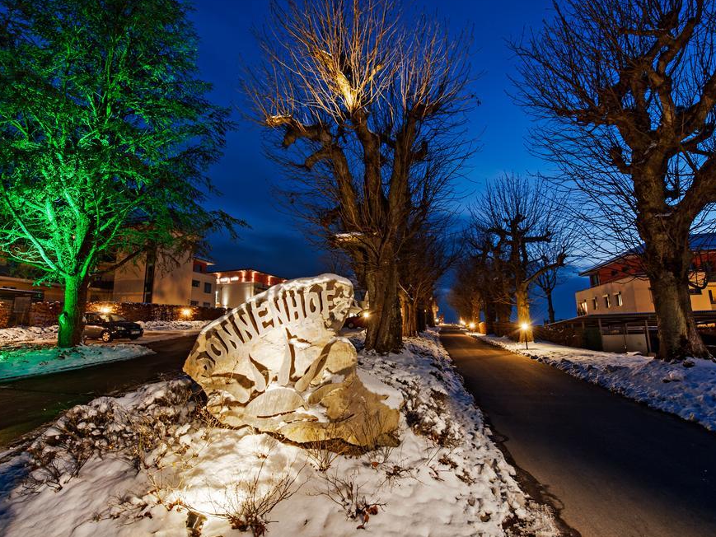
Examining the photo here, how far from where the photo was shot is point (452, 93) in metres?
9.23

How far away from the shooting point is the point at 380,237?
9814mm

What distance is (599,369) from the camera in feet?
33.4

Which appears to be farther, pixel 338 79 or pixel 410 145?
pixel 410 145

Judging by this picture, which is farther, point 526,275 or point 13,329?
point 526,275

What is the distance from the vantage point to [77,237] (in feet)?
37.4

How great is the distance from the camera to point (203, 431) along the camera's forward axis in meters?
3.87

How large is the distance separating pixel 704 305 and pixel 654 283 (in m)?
31.2

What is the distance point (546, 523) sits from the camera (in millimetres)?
3155

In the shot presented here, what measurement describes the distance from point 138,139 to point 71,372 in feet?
24.0

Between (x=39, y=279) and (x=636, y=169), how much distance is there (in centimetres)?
1881

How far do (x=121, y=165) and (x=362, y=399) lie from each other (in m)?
10.6

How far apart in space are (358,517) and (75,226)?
45.0 feet

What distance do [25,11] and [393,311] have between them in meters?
14.3

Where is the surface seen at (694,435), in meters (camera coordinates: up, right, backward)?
(-2.61, 5.26, -5.33)

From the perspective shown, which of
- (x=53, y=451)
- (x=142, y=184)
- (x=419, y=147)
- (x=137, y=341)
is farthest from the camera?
(x=137, y=341)

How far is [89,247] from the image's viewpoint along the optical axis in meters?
12.3

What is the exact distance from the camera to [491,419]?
21.1ft

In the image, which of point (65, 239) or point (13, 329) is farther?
point (13, 329)

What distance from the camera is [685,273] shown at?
364 inches

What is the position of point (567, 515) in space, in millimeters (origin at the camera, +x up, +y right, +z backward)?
(-2381, 2014, -3279)

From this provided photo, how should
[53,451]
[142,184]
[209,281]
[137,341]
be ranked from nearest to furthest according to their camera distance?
[53,451]
[142,184]
[137,341]
[209,281]

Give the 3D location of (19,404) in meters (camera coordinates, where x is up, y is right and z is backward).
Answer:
(-2.27, -5.63, -5.67)
